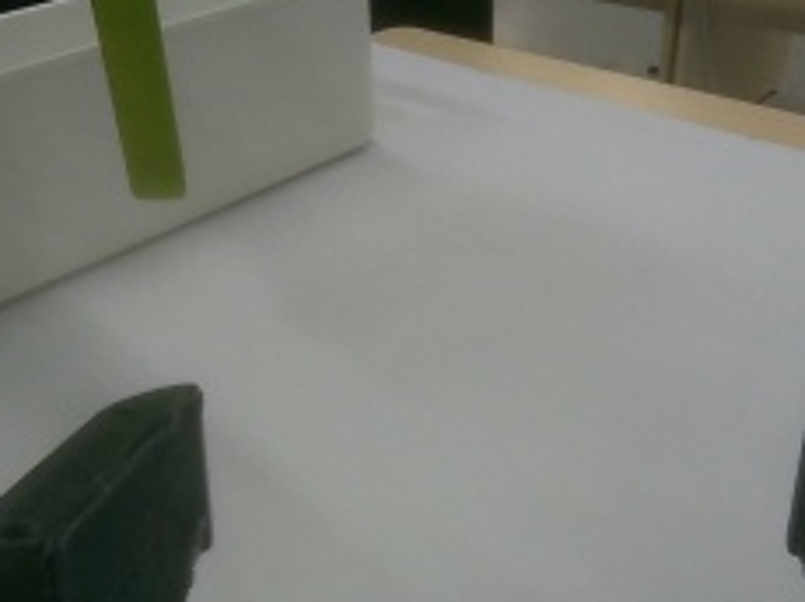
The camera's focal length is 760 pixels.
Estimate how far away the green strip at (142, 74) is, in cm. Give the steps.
Physical span ≈ 1.4 cm
Edge pixels: (108, 81), (167, 69)
Span in pixels = √((167 − 108)² + (81 − 69)²) = 60 px
Distance from the camera = focal length × physical span / span in pixels = 760 × 1.4 / 60 = 17.7 cm
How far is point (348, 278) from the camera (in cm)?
34.1
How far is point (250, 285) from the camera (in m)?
0.343
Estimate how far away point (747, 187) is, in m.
0.380
